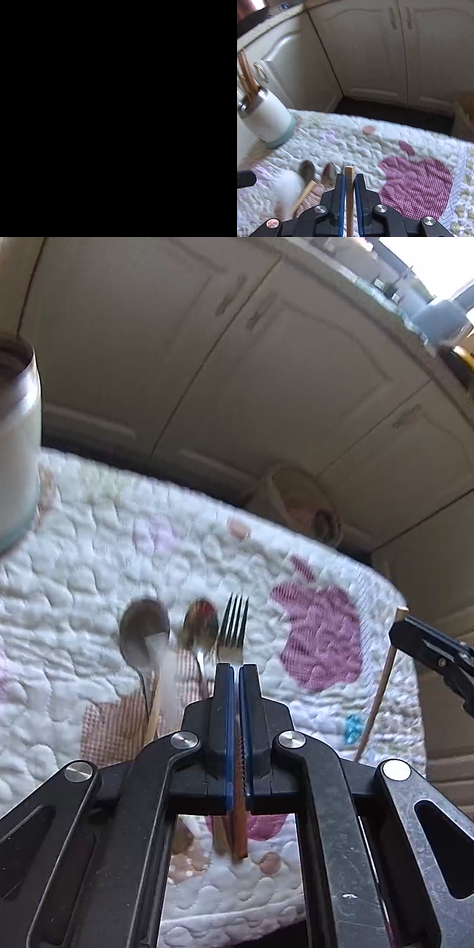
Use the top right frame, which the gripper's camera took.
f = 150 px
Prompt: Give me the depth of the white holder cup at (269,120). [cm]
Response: 28.8

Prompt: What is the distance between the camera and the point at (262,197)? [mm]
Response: 245

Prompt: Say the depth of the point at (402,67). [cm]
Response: 74.8

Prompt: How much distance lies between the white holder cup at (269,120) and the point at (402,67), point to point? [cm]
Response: 67.8

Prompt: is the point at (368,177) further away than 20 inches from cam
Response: no

